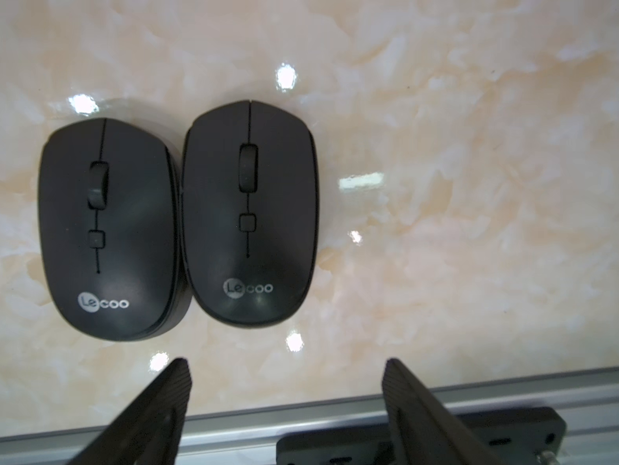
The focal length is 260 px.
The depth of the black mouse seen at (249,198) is 0.102 m.
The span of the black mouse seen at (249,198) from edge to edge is 0.055 m.
